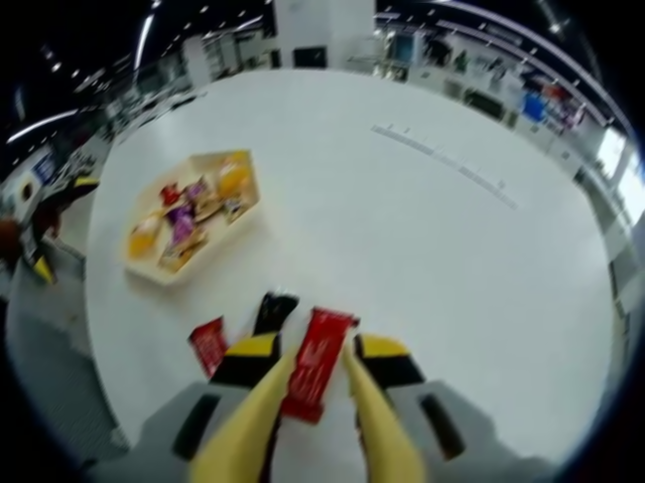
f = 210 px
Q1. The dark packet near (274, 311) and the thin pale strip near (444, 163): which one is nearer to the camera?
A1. the dark packet

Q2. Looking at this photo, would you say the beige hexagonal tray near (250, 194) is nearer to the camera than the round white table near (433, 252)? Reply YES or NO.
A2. NO

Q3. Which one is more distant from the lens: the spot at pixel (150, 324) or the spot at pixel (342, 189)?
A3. the spot at pixel (342, 189)

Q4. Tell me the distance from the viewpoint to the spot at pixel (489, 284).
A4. 16 centimetres

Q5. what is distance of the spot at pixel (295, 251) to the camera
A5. 20 centimetres

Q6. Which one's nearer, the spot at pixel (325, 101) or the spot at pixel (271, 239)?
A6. the spot at pixel (271, 239)

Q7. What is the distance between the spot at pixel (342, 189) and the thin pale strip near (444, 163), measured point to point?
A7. 19 centimetres

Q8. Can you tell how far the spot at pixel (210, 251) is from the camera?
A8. 19 centimetres

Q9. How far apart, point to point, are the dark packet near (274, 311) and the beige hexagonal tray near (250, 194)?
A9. 13 centimetres

